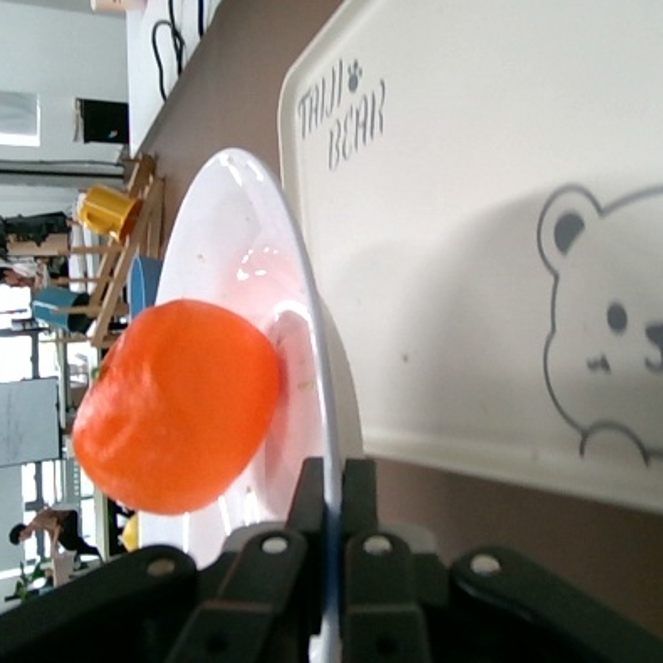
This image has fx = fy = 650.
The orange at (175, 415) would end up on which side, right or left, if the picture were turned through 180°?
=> right
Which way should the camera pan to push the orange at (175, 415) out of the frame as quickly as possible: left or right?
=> right
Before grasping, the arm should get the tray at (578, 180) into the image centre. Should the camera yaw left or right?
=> right
